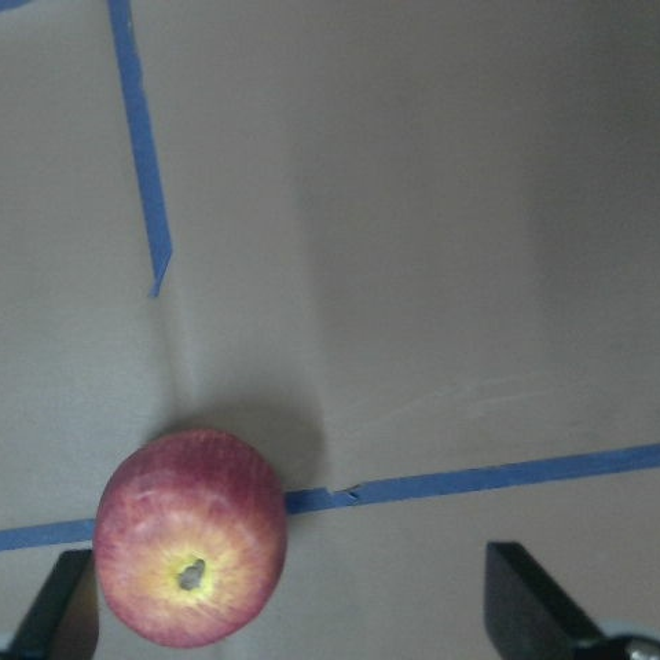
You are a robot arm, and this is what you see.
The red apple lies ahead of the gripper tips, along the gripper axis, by 6.4 cm.
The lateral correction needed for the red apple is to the left.
